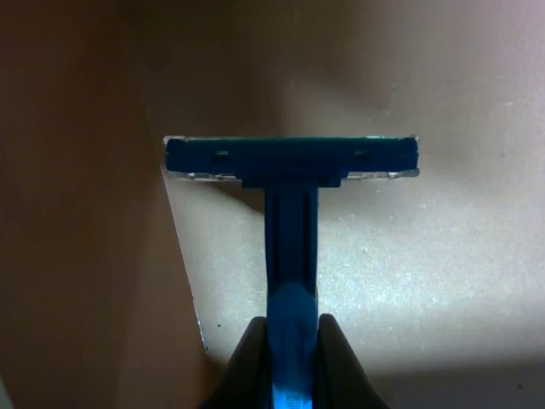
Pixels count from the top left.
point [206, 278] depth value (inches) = 5.4
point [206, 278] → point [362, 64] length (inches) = 3.6
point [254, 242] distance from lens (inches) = 5.2
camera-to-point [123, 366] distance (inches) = 3.5
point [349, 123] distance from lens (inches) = 4.6
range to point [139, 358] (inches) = 3.8
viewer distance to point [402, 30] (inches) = 4.3
